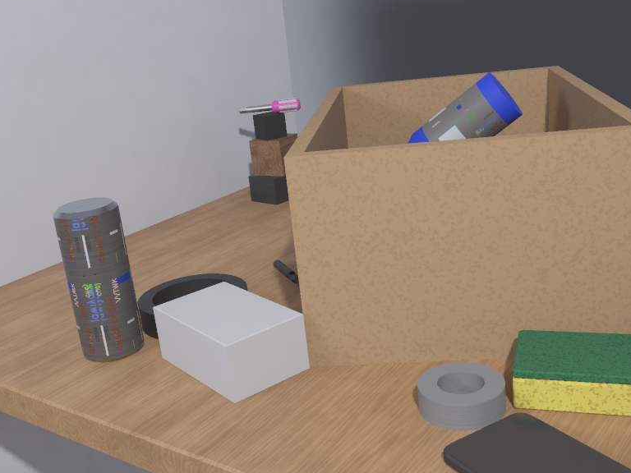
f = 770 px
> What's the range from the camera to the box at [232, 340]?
0.56 m
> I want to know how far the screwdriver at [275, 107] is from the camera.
1.08 m
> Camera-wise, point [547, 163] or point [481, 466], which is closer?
Point [481, 466]
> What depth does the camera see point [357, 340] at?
0.60 m
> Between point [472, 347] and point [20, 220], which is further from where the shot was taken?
Point [20, 220]
